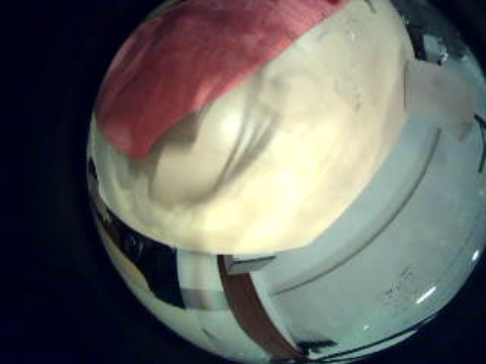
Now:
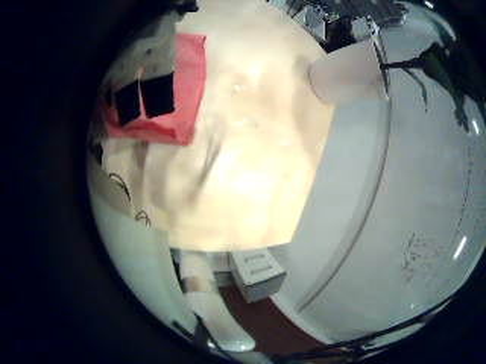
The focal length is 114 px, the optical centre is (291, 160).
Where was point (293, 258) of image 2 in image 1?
hidden
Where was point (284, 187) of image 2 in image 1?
[340, 196]
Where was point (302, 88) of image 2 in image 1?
[400, 83]
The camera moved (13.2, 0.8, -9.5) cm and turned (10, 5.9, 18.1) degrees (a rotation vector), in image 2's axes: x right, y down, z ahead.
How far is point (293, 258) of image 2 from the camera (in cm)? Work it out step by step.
Match in image 1: hidden, so can't triangulate
Depth by eye ≈ 85.3 cm
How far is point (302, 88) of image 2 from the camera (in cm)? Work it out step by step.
Match in image 1: (400, 83)
Lens distortion: too large to triangulate
Depth by eye ≈ 30.8 cm
